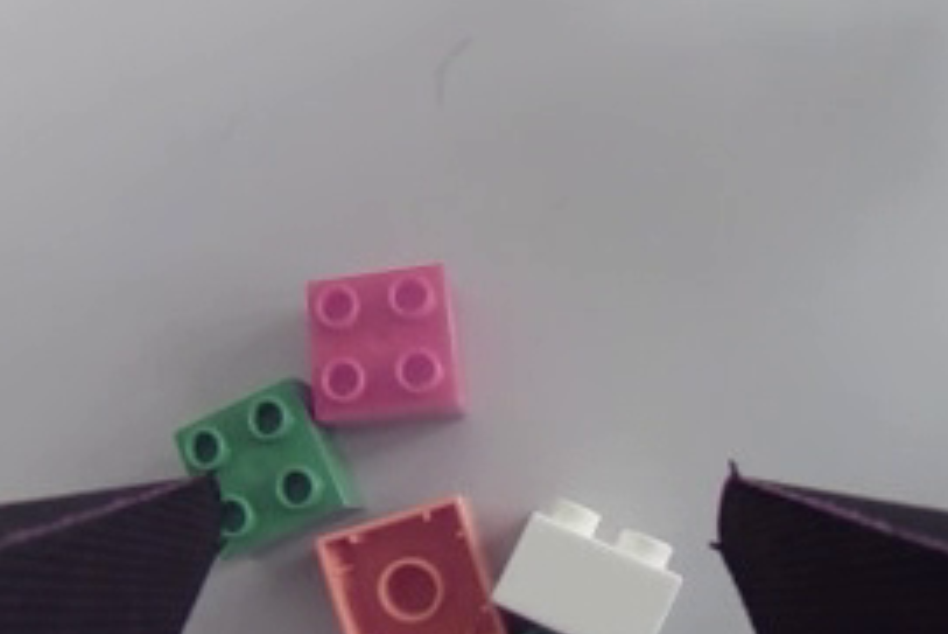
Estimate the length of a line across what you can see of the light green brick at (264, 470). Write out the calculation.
True span ≈ 3.2 cm
Endpoints: (235, 403), (296, 541)
Span in pixels = sqrt((296 - 235)^2 + (541 - 403)^2) = 151 px
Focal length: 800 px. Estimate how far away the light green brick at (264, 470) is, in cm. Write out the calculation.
Distance from the camera = focal length * true span / span in pixels = 800 * 3.2 / 151 = 17.0 cm
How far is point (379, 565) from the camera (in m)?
0.157
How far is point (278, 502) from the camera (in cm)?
15.9
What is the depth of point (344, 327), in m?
0.168
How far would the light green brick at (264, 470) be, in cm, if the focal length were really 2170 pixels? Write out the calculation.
Distance from the camera = focal length * true span / span in pixels = 2170 * 3.2 / 151 = 46.0 cm
